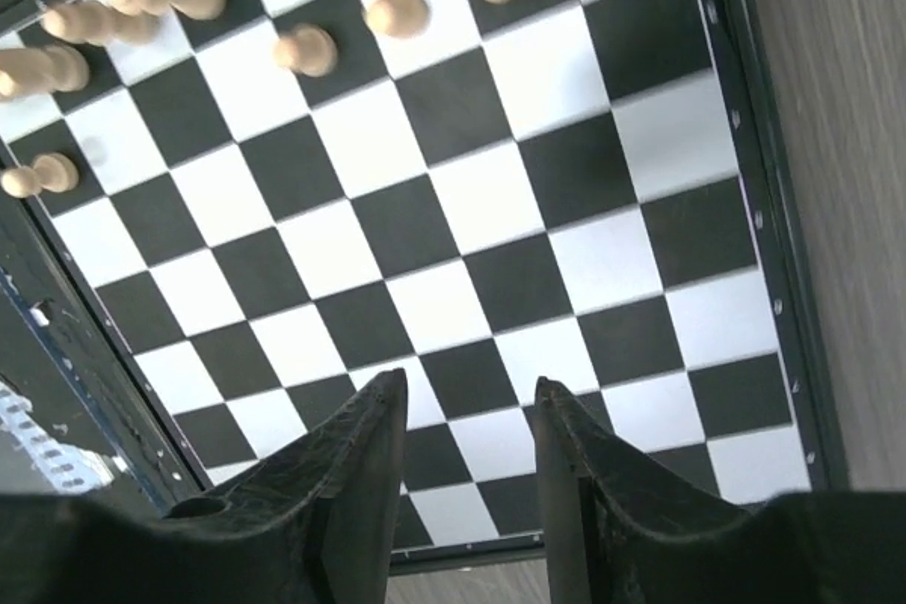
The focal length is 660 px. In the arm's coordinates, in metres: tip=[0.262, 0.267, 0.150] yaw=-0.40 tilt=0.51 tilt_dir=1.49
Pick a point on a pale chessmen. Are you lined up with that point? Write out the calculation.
Pale chessmen: at (397, 15)
Spot straight below the gripper: (524, 246)
Gap right in the image ≈ -0.043 m
Gap up in the image ≈ 0.082 m
Image right, in the arm's axes = (cos(yaw), sin(yaw)) = (cos(-0.40), sin(-0.40)) = (0.921, -0.389)
Image up, in the arm's axes = (-sin(yaw), cos(yaw)) = (0.389, 0.921)
Move = gap right × image right + gap up × image up = -0.043 × (0.921, -0.389) + 0.082 × (0.389, 0.921) = (-0.008, 0.092) m
Goal = tip + move = (0.262, 0.267) + (-0.008, 0.092) = (0.254, 0.359) m
Distance to move = √((-0.008)² + 0.092²) = 0.092 m
Lined up (within 0.02 m)? 0.092 ≥ 0.02, so no
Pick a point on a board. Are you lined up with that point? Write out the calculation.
Board: at (459, 212)
Spot straight below the gripper: (524, 246)
Gap right in the image ≈ -0.025 m
Gap up in the image ≈ 0.012 m
Image right, in the arm's axes = (cos(yaw), sin(yaw)) = (cos(-0.40), sin(-0.40)) = (0.921, -0.389)
Image up, in the arm's axes = (-sin(yaw), cos(yaw)) = (0.389, 0.921)
Move = gap right × image right + gap up × image up = -0.025 × (0.921, -0.389) + 0.012 × (0.389, 0.921) = (-0.018, 0.021) m
Goal = tip + move = (0.262, 0.267) + (-0.018, 0.021) = (0.244, 0.288) m
Distance to move = √((-0.018)² + 0.021²) = 0.028 m
Lined up (within 0.02 m)? 0.028 ≥ 0.02, so no
